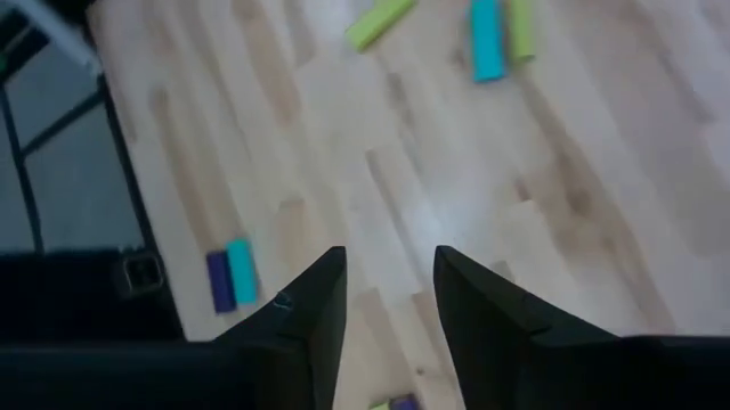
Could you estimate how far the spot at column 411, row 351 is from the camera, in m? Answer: 0.378 m
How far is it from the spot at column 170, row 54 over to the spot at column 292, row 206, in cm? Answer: 28.6 cm
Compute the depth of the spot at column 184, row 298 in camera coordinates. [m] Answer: 0.484 m
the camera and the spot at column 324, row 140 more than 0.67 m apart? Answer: nope
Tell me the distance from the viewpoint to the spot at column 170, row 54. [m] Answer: 0.502 m
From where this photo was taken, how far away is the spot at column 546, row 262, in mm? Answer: 335 mm
